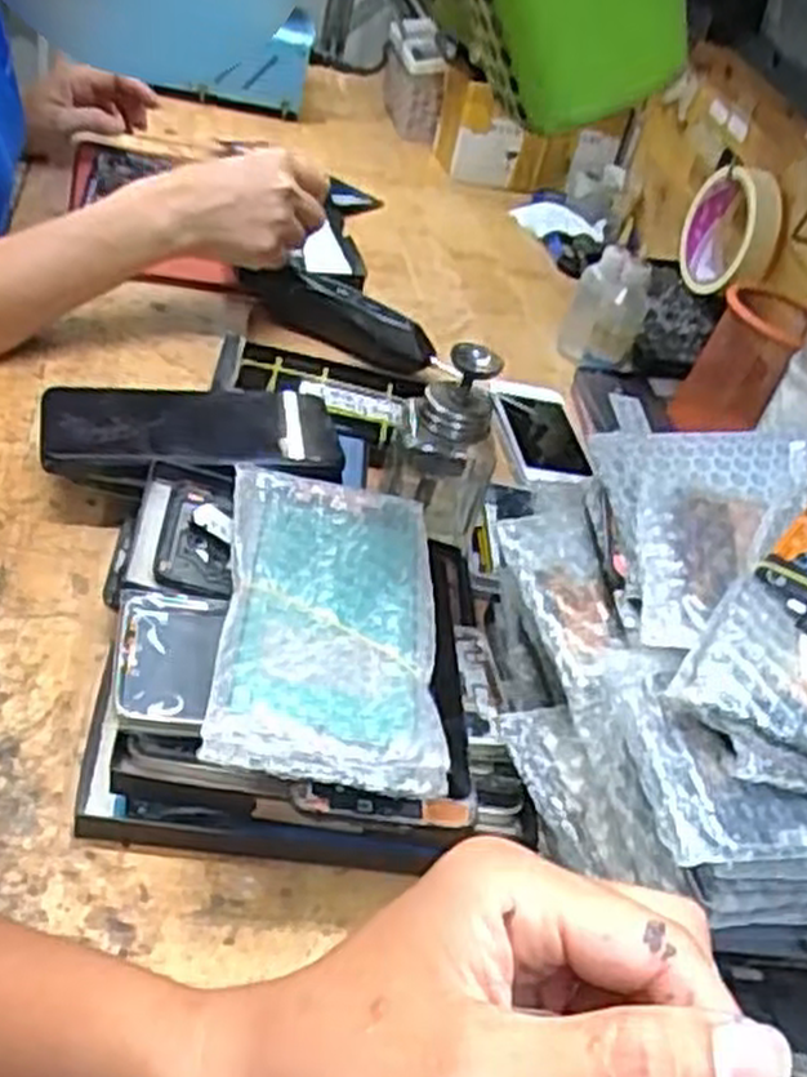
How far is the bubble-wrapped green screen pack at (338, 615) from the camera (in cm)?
42.7
